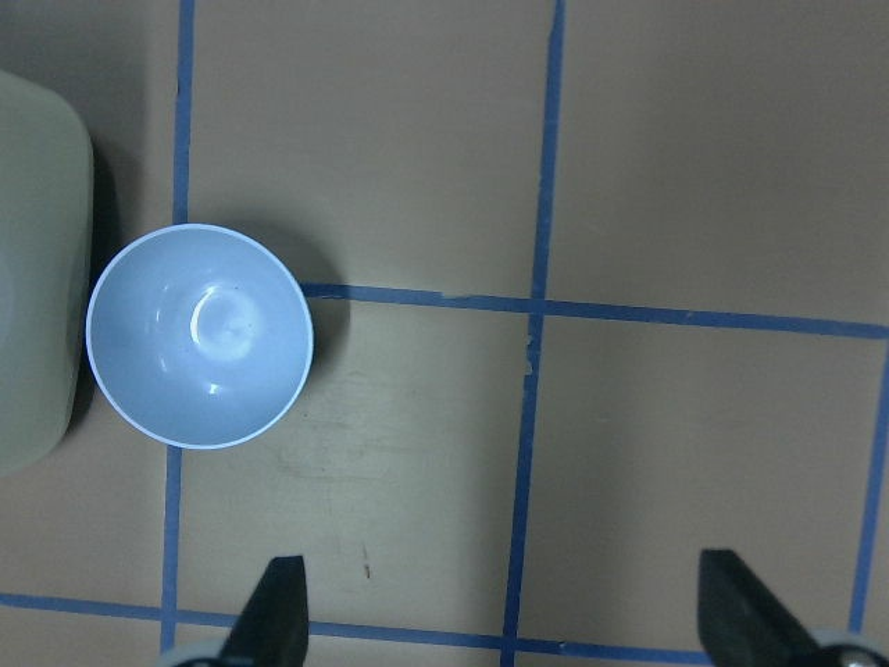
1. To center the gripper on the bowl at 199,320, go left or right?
Measured against the claw, the bowl at 199,320 lies left.
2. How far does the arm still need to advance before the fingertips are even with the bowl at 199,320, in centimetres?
Depth-wise, along the approach, the bowl at 199,320 lies in front of the fingers by 28.1 cm.
